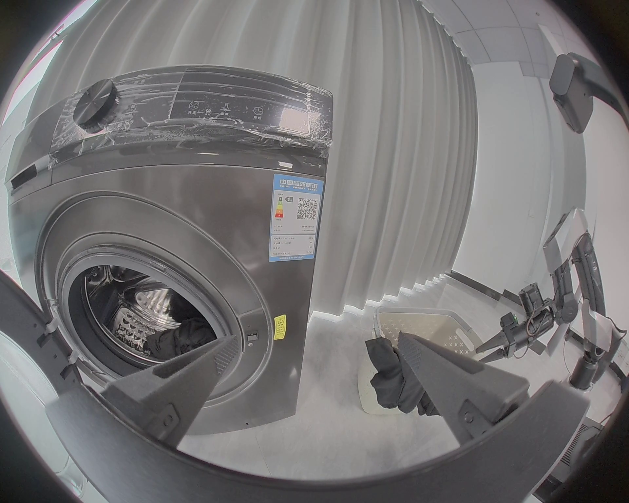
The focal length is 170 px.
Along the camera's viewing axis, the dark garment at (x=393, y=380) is 330 mm out.
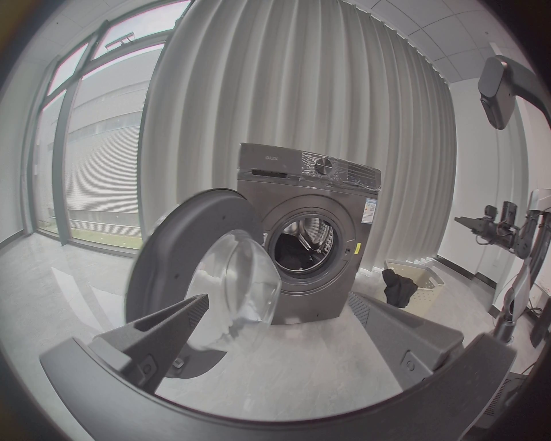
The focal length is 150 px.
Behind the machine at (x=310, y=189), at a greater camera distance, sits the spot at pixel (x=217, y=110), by 178 mm.
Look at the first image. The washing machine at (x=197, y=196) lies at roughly 154 mm from the camera.
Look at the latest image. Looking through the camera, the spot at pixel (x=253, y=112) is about 757 mm away.
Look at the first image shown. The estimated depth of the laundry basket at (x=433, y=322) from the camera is 572 mm.
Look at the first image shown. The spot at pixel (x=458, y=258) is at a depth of 1735 mm.
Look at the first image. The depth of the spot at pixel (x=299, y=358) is 314 mm.
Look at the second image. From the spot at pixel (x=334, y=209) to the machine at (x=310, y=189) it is 134 mm.
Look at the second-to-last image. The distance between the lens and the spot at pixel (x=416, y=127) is 774 mm.
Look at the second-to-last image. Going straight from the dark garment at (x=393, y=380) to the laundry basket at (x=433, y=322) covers 376 mm.
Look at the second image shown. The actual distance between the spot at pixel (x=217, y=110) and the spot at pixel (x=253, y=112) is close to 204 mm.
